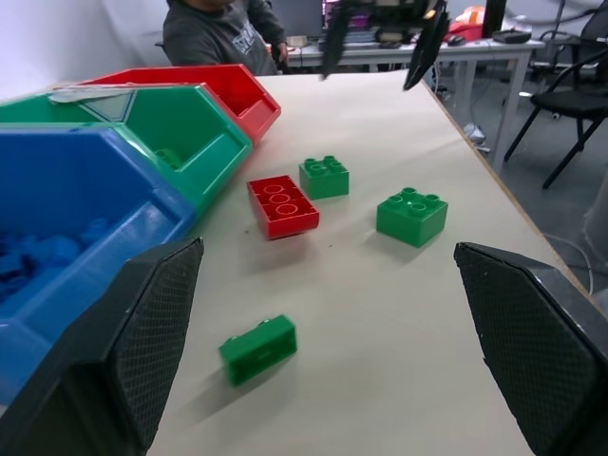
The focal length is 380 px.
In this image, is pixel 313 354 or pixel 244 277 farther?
pixel 244 277

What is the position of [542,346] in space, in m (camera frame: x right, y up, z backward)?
(0.043, -0.021, -0.066)

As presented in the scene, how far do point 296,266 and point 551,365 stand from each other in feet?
0.530

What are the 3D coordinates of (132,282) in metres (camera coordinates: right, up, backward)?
(-0.031, -0.010, -0.069)

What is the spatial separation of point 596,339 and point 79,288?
0.155 meters

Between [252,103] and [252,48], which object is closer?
[252,103]

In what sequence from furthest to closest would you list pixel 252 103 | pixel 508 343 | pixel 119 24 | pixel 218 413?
pixel 119 24 → pixel 252 103 → pixel 218 413 → pixel 508 343

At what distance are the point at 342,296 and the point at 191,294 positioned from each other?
113 millimetres

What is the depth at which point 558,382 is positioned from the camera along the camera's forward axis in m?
0.063

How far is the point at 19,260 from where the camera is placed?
20.2 centimetres

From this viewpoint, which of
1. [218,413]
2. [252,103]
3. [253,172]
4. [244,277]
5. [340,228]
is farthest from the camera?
[252,103]

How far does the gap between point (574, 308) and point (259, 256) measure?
0.589ft

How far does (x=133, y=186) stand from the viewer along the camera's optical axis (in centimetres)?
20.2

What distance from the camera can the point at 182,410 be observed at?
14.4cm

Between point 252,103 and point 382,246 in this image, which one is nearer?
point 382,246

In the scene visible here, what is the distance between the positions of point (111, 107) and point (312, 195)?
0.608ft

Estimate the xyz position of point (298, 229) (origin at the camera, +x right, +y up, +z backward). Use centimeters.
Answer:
(-0.3, 0.0, -22.9)

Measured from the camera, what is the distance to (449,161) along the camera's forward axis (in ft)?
1.087

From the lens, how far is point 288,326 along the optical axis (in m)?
0.157

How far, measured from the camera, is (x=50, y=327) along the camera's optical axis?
0.126 meters

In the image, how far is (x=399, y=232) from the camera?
233 millimetres

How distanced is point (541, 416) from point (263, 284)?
152mm

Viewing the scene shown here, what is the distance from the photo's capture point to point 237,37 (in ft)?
3.544
